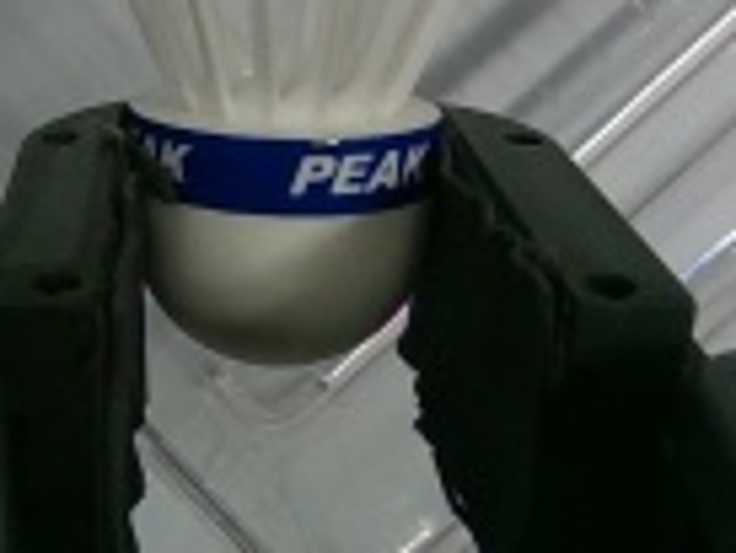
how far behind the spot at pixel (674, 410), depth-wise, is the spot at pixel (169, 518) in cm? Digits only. 11.2
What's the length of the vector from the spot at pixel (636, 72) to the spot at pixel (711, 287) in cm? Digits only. 3.7
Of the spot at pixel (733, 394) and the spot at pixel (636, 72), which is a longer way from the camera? spot at pixel (636, 72)
